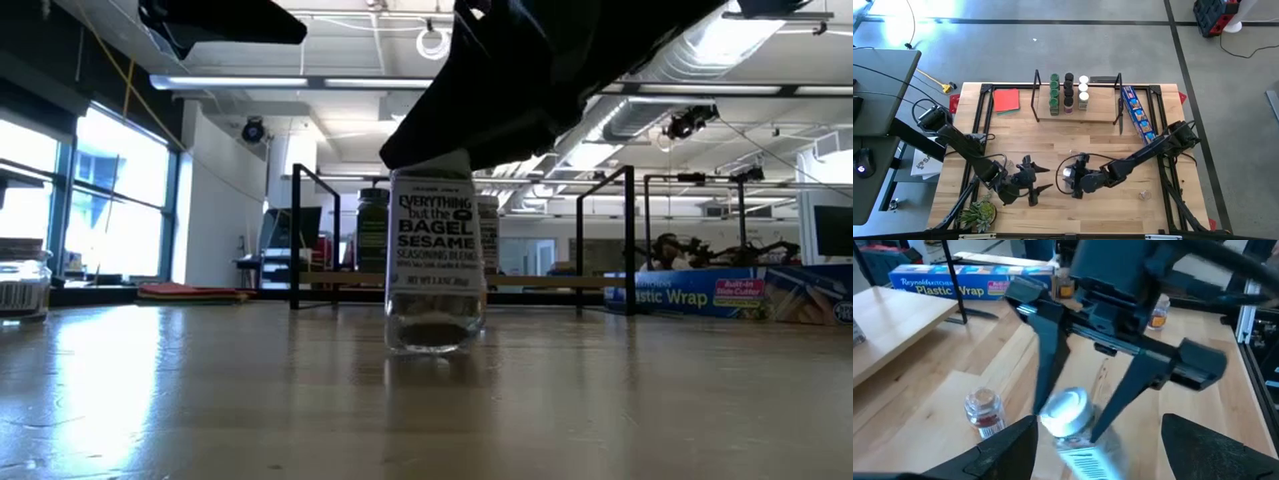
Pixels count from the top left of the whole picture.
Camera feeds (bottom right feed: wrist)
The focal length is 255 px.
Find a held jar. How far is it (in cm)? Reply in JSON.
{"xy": [983, 410], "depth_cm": 26.9}
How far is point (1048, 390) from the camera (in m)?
0.207
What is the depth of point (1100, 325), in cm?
19.7
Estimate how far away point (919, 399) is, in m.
0.345
